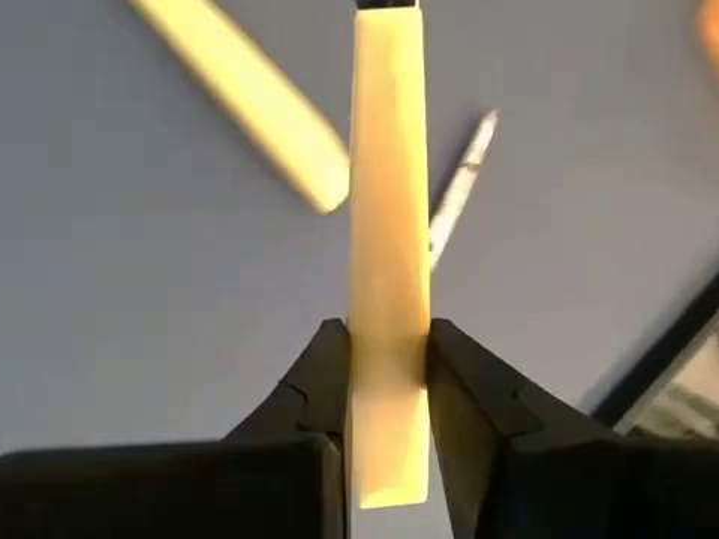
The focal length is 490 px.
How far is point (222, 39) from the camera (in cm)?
14.0
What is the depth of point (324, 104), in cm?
17.1
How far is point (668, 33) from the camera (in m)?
0.243
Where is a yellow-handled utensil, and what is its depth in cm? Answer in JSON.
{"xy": [388, 225], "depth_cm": 9.0}
